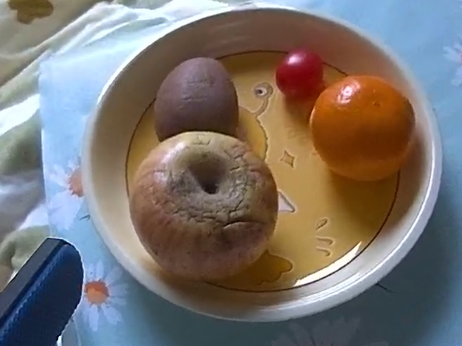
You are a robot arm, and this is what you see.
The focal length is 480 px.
A snug case is made for the small red tomato seen at x=299, y=76 and another for the cream plate seen at x=342, y=233. Which case should the gripper reach for to store the cream plate seen at x=342, y=233, the bigger box or the smaller box?
Answer:
the bigger box
Turning the photo upside down by flipping it top to bottom, on which side would the cream plate seen at x=342, y=233 appear, left or right?
Answer:
right
If the cream plate seen at x=342, y=233 were set centered on the small red tomato seen at x=299, y=76, would some of the small red tomato seen at x=299, y=76 still show around it when seen from above?
Answer:
no
